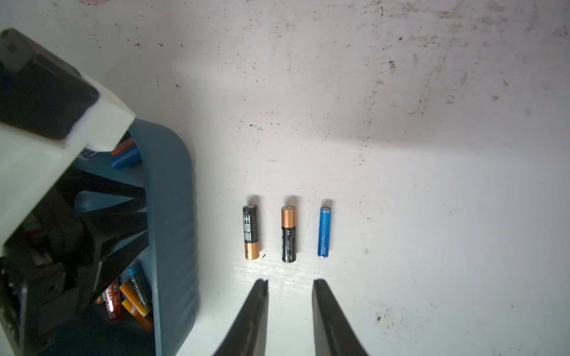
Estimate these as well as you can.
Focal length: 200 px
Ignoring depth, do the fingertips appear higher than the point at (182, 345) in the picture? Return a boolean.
True
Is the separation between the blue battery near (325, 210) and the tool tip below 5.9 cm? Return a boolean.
False
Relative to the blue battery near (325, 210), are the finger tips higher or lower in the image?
Lower
